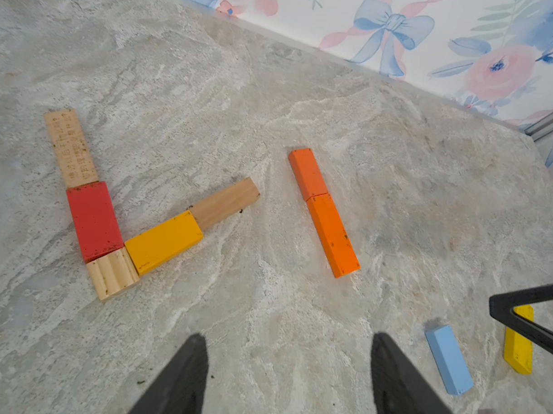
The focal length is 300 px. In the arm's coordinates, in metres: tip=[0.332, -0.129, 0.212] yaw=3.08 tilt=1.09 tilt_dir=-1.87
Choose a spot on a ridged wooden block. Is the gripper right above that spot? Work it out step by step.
Ridged wooden block: at (111, 280)
Where the gripper would land: (191, 366)
Error right in the image ≈ -0.073 m
Error up in the image ≈ 0.055 m
Image right, in the arm's axes = (cos(yaw), sin(yaw)) = (cos(3.08), sin(3.08)) = (-0.998, 0.062)
Image up, in the arm's axes = (-sin(yaw), cos(yaw)) = (-0.062, -0.998)
Move = error right × image right + error up × image up = -0.073 × (-0.998, 0.062) + 0.055 × (-0.062, -0.998) = (0.069, -0.059) m
Target = tip + move = (0.332, -0.129) + (0.069, -0.059) = (0.401, -0.188) m
Distance to move = √(0.069² + (-0.059)²) = 0.091 m
Lined up (within 0.02 m)? 0.091 ≥ 0.02, so no
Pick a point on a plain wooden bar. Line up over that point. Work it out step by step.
Plain wooden bar: at (226, 202)
Where the gripper would land: (191, 366)
Error right in the image ≈ 0.009 m
Error up in the image ≈ 0.135 m
Image right, in the arm's axes = (cos(yaw), sin(yaw)) = (cos(3.08), sin(3.08)) = (-0.998, 0.062)
Image up, in the arm's axes = (-sin(yaw), cos(yaw)) = (-0.062, -0.998)
Move = error right × image right + error up × image up = 0.009 × (-0.998, 0.062) + 0.135 × (-0.062, -0.998) = (-0.017, -0.134) m
Target = tip + move = (0.332, -0.129) + (-0.017, -0.134) = (0.315, -0.263) m
Distance to move = √((-0.017)² + (-0.134)²) = 0.135 m
Lined up already (within 0.02 m)? 0.135 ≥ 0.02, so no
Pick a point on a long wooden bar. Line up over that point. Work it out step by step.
Long wooden bar: at (71, 149)
Where the gripper would land: (191, 366)
Error right in the image ≈ -0.133 m
Error up in the image ≈ 0.154 m
Image right, in the arm's axes = (cos(yaw), sin(yaw)) = (cos(3.08), sin(3.08)) = (-0.998, 0.062)
Image up, in the arm's axes = (-sin(yaw), cos(yaw)) = (-0.062, -0.998)
Move = error right × image right + error up × image up = -0.133 × (-0.998, 0.062) + 0.154 × (-0.062, -0.998) = (0.123, -0.162) m
Target = tip + move = (0.332, -0.129) + (0.123, -0.162) = (0.455, -0.291) m
Distance to move = √(0.123² + (-0.162)²) = 0.203 m
Lined up already (within 0.02 m)? 0.203 ≥ 0.02, so no
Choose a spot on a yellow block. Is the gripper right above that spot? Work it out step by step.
Yellow block: at (165, 242)
Where the gripper would land: (191, 366)
Error right in the image ≈ -0.040 m
Error up in the image ≈ 0.088 m
Image right, in the arm's axes = (cos(yaw), sin(yaw)) = (cos(3.08), sin(3.08)) = (-0.998, 0.062)
Image up, in the arm's axes = (-sin(yaw), cos(yaw)) = (-0.062, -0.998)
Move = error right × image right + error up × image up = -0.040 × (-0.998, 0.062) + 0.088 × (-0.062, -0.998) = (0.034, -0.090) m
Target = tip + move = (0.332, -0.129) + (0.034, -0.090) = (0.366, -0.219) m
Distance to move = √(0.034² + (-0.090)²) = 0.096 m
Lined up (within 0.02 m)? 0.096 ≥ 0.02, so no
